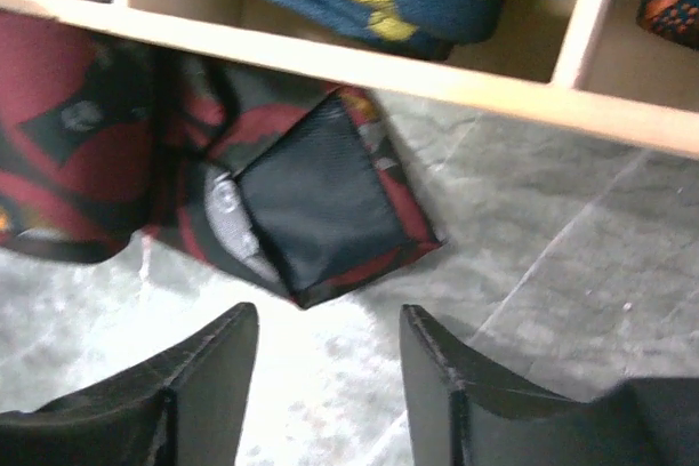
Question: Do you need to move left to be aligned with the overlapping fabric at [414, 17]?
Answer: no

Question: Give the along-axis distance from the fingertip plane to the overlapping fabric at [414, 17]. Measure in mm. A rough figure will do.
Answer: 16 mm

